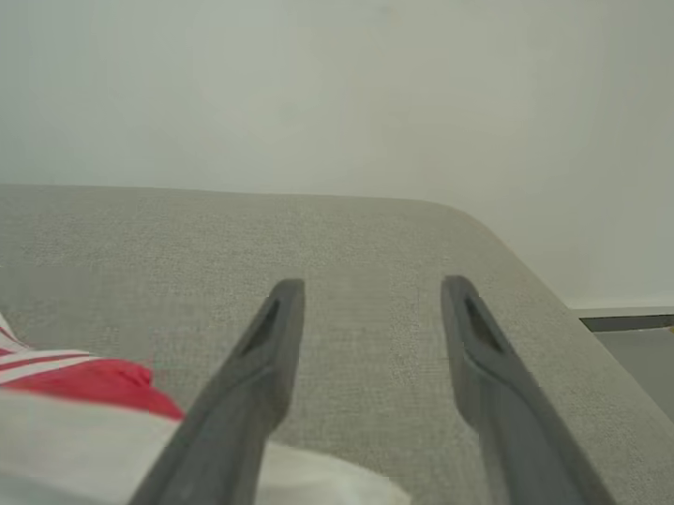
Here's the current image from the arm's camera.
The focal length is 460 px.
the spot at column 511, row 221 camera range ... 0.750 metres
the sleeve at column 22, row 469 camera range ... 0.184 metres
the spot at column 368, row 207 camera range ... 0.483 metres
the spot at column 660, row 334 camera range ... 1.028 metres
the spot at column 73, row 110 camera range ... 0.593 metres
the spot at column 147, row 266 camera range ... 0.326 metres
